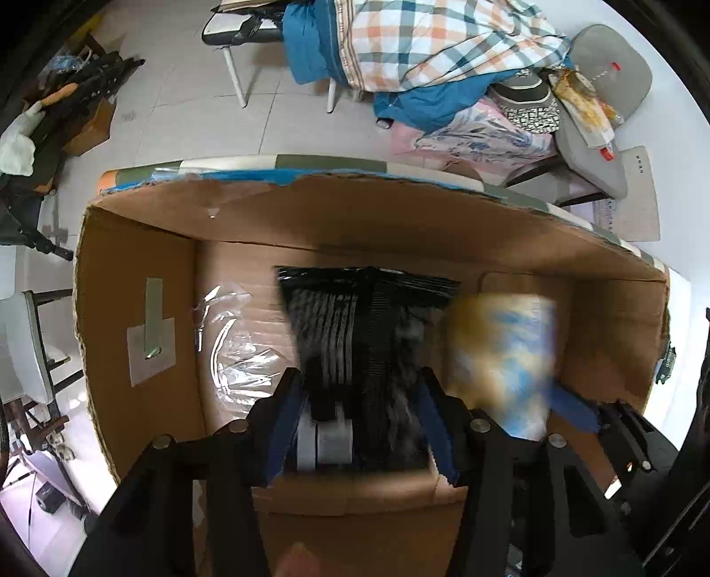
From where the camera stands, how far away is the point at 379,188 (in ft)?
0.231

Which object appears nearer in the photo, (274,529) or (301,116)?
(274,529)

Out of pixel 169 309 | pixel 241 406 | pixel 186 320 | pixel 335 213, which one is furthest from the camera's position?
pixel 241 406

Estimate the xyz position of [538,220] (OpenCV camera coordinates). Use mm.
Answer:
(63, -28, 77)

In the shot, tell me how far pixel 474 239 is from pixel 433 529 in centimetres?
24.3

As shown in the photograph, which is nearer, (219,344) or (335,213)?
(335,213)

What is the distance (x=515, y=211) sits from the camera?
0.240ft

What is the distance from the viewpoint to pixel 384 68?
0.438 meters

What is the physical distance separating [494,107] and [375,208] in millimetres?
766

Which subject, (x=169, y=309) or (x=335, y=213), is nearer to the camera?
(x=335, y=213)

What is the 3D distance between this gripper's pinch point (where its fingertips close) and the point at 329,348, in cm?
2.9

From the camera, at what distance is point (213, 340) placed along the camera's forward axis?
0.165 m

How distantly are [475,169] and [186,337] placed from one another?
103.9 cm

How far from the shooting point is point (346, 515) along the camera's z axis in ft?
0.636

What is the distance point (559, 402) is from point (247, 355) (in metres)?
0.213

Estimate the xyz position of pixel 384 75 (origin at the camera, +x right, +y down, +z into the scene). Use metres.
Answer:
(0.060, -0.514, 0.457)

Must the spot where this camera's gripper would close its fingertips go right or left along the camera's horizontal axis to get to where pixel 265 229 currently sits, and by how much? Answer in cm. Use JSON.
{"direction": "left", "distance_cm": 4.3}

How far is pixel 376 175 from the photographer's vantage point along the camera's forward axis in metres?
0.065

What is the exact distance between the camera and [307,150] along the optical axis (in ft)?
2.681

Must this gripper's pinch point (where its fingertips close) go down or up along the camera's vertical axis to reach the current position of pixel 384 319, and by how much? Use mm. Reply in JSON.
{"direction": "up", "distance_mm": 25}

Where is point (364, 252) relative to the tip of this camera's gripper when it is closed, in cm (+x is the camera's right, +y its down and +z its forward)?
(0.4, -6.5, 3.4)

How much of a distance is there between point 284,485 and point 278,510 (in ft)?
0.121

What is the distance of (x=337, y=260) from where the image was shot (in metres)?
0.168

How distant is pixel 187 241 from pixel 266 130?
2.940 feet

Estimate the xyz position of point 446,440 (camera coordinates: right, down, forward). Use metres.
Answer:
(0.027, 0.042, 0.072)

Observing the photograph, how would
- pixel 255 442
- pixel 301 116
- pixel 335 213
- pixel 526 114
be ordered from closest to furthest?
pixel 255 442 < pixel 335 213 < pixel 526 114 < pixel 301 116

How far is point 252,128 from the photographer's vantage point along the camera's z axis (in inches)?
30.74
